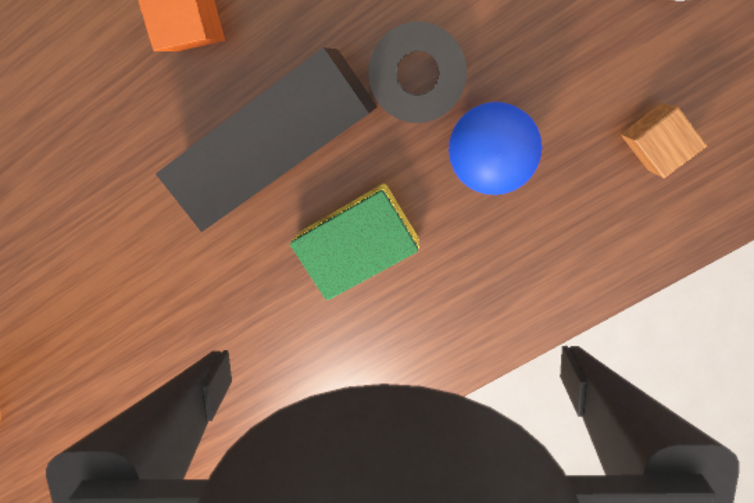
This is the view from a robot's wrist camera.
**Question:** What's the left-right and up-down distance between where the gripper is pointing and the block at (267, 138)?
**Answer:** 9.2 cm to the left, 2.2 cm up

**Question:** Looking down from my wrist, is the block at (664, 139) off to my left?
**Answer:** No

**Question:** How far laterally do the gripper fingers have to travel to be aligned with the ball at (495, 147)?
**Answer:** 6.3 cm to the right

**Question:** How far must you still advance to be level with the cube at (181, 15)?
**Answer:** Roughly 28.7 cm

**Question:** From the wrist camera's point of view, how high or low is the block at (664, 139) relative to the gripper's aim?
**Answer:** 2.0 cm up

